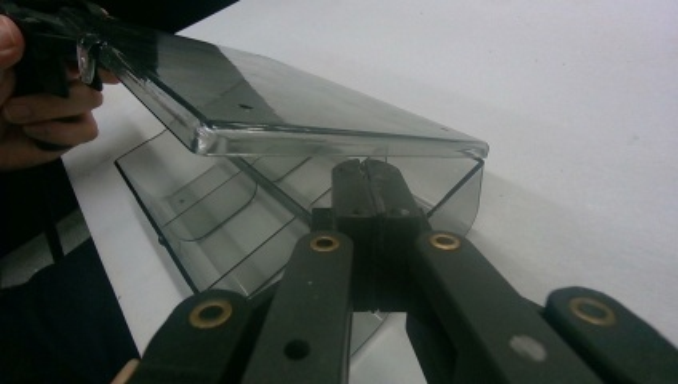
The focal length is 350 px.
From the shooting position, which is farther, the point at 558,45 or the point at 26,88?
the point at 558,45

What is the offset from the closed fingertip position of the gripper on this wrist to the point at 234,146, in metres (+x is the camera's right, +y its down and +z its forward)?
(-0.031, -0.016, -0.039)

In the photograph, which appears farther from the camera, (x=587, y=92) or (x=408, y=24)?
(x=408, y=24)

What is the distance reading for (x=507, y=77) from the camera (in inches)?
10.07

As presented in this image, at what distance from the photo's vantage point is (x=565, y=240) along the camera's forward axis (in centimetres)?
16.1

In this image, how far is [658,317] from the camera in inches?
5.18

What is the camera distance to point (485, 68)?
10.65 inches

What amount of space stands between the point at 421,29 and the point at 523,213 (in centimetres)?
23.6

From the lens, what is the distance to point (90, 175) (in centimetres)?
29.8

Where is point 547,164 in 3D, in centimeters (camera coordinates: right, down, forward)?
(11.7, -1.5, 19.3)

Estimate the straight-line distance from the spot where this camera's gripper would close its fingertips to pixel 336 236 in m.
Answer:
0.04

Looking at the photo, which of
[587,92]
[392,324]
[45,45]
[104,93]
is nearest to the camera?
[392,324]

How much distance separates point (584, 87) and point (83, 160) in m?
0.41

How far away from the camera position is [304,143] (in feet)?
0.28

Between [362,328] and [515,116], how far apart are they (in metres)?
0.17

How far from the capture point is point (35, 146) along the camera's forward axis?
27.0 cm

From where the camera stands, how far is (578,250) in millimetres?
156

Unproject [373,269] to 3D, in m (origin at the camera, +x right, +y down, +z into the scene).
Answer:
(0.008, 0.018, 0.082)

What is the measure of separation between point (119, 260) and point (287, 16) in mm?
363

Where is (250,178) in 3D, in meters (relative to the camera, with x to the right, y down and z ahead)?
(-0.061, -0.009, 0.241)

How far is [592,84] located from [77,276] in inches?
18.32

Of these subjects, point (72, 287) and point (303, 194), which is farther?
point (72, 287)

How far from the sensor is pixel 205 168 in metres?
0.26

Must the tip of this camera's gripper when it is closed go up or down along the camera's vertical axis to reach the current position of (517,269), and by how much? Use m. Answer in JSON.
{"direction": "down", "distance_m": 0.029}

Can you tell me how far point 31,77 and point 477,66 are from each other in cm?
32.2

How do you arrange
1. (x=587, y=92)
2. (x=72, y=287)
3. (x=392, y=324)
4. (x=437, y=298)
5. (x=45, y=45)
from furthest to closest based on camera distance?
(x=72, y=287), (x=587, y=92), (x=45, y=45), (x=392, y=324), (x=437, y=298)

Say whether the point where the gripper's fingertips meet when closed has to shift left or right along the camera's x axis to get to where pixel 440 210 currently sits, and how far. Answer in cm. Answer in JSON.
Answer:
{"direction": "right", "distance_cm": 3.1}
